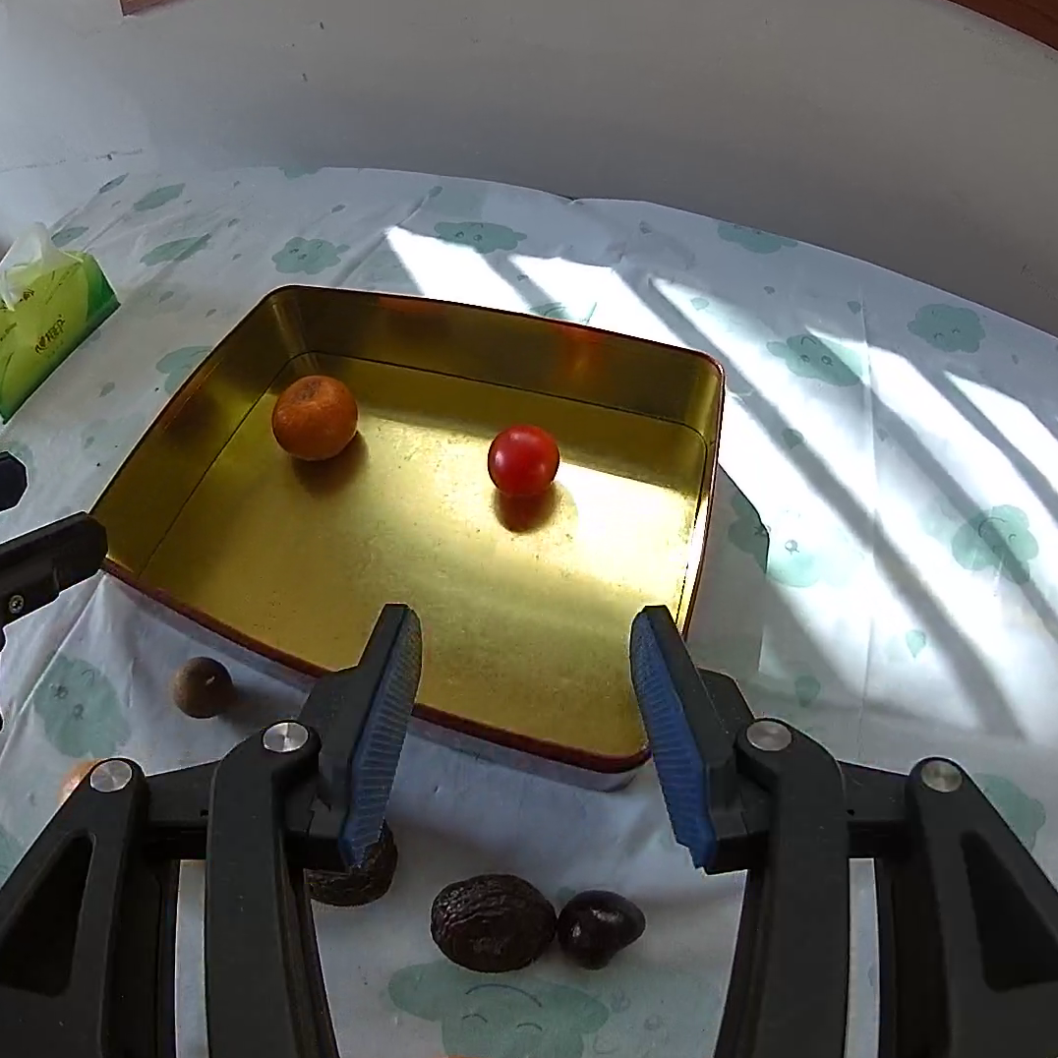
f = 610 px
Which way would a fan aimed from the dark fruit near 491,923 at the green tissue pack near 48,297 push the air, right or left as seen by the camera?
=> left
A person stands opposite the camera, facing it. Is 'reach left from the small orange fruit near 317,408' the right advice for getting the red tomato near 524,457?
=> yes
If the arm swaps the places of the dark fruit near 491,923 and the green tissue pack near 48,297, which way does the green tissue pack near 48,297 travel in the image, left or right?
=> right
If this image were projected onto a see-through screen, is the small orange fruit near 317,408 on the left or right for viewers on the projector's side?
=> left
